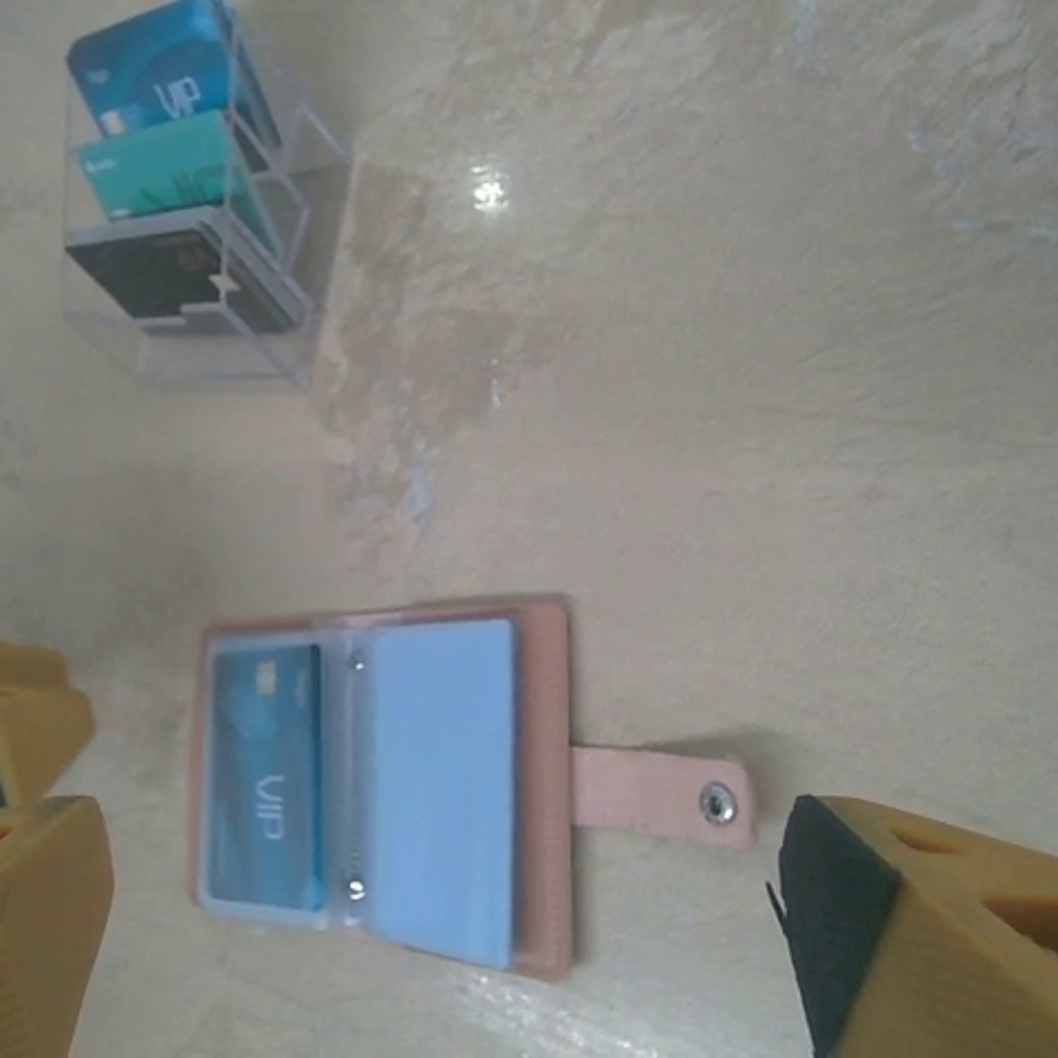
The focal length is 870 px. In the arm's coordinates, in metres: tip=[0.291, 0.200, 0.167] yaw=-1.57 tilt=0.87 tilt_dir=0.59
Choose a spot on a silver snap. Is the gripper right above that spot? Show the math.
Silver snap: at (719, 803)
Spot straight below the gripper: (789, 771)
Gap right in the picture ≈ -0.018 m
Gap up in the picture ≈ -0.008 m
Picture right, in the arm's axes = (cos(yaw), sin(yaw)) = (cos(-1.57), sin(-1.57)) = (0.001, -1.000)
Picture up, in the arm's axes = (-sin(yaw), cos(yaw)) = (1.000, 0.001)
Move = gap right × picture right + gap up × picture up = -0.018 × (0.001, -1.000) + (-0.008) × (1.000, 0.001) = (-0.008, 0.018) m
Goal = tip + move = (0.291, 0.200) + (-0.008, 0.018) = (0.283, 0.218) m
Length of the move = √((-0.008)² + 0.018²) = 0.01970 m
Lined up (within 0.02 m)? 0.01970 < 0.02, so yes
